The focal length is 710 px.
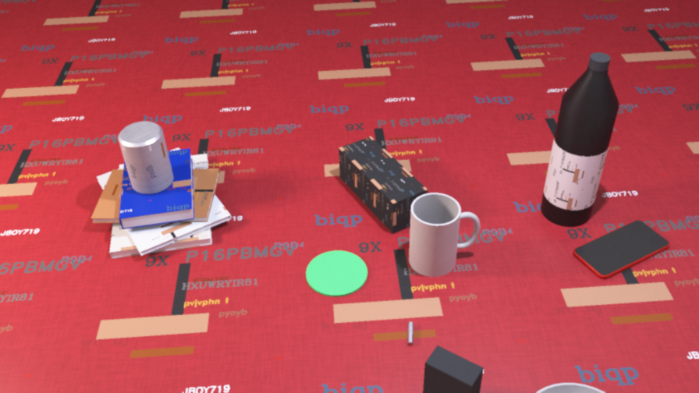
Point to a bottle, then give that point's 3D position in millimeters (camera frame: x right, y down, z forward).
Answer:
(580, 145), at (370, -82, 1133)

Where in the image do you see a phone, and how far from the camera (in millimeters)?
(620, 249), 1188 millimeters

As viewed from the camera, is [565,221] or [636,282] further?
[565,221]

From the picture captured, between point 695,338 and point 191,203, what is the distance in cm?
83.2

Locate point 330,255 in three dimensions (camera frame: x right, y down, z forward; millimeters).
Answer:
(-32, 100, 1200)

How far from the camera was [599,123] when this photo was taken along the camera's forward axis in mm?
1103

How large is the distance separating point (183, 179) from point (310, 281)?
0.315 metres

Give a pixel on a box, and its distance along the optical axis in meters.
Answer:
[380,182], 1.238 meters

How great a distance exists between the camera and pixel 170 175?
1.255 metres

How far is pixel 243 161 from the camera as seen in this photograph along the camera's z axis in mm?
1416

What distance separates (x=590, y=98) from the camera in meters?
1.090

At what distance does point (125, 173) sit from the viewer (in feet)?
4.252

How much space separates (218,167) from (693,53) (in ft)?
3.807

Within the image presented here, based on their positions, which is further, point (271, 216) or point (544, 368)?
point (271, 216)

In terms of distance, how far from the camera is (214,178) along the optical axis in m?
1.316

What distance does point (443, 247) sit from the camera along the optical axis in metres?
1.120

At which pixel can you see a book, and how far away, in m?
(162, 202), 1.230 m

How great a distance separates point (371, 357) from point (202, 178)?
0.495 metres

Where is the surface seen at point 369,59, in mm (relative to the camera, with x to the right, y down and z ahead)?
(48, -332, 1715)

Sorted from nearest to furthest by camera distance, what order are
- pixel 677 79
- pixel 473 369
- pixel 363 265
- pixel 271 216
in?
pixel 473 369
pixel 363 265
pixel 271 216
pixel 677 79

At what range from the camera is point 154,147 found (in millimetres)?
1192
